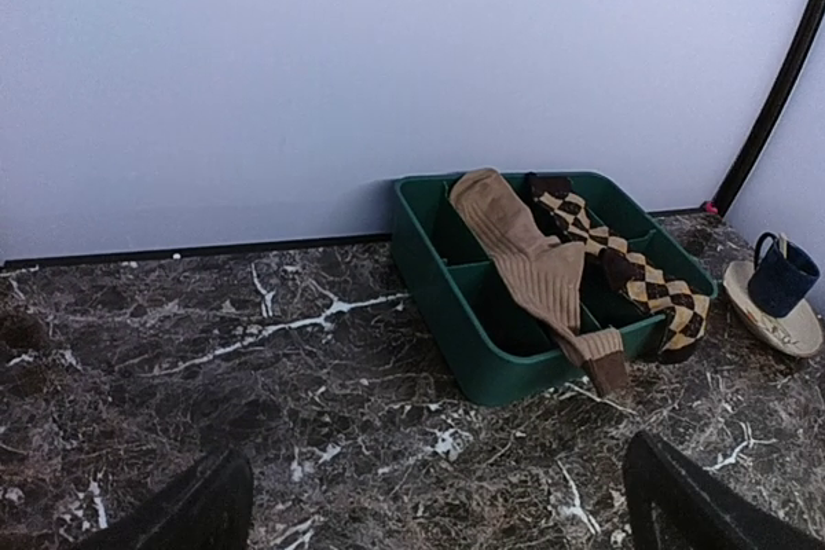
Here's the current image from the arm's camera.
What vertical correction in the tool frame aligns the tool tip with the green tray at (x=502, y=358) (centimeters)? Down by 12.9 centimeters
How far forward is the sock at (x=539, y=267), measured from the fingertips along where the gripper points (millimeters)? ~305 millimeters
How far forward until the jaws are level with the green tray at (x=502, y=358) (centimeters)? ~19.0 centimeters
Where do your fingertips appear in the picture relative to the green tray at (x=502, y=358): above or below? Below
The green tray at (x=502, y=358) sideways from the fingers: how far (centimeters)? Right by 4.8 centimeters
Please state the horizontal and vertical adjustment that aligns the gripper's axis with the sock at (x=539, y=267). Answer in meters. Right by 0.097 meters, then down by 0.122 meters
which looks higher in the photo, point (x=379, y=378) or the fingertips Point (x=379, y=378)
